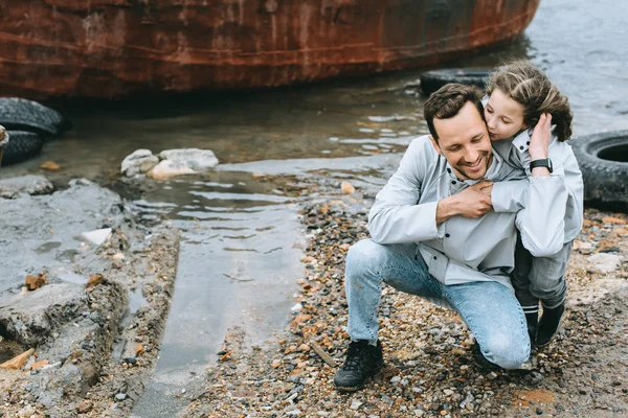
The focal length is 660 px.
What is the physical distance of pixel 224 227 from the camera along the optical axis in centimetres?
602

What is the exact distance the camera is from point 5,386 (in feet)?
11.7

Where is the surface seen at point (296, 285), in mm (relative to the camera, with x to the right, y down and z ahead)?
(-128, 572, 4941)

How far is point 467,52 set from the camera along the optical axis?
13164 mm

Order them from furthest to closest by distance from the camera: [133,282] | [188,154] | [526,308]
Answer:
[188,154] > [133,282] > [526,308]

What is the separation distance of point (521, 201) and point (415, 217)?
0.49 metres

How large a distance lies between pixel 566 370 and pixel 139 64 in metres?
7.26

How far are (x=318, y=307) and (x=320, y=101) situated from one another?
608cm

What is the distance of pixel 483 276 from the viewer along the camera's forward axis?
10.5 ft

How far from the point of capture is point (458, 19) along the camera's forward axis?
12.5 m

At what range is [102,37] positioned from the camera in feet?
28.5

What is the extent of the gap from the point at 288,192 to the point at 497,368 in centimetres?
364

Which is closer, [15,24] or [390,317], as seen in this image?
[390,317]

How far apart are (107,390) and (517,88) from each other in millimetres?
2716

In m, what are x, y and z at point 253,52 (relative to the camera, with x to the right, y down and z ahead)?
(-0.88, -2.29, 9.71)

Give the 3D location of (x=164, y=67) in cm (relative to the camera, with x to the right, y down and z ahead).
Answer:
(-206, -196, 918)

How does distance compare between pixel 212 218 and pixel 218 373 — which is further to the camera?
pixel 212 218

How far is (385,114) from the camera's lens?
31.6 feet

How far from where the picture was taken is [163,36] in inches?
353

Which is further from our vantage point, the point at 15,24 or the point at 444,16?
the point at 444,16

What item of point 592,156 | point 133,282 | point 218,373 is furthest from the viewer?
point 592,156

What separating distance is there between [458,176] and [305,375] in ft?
4.68

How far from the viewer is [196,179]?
7.11m
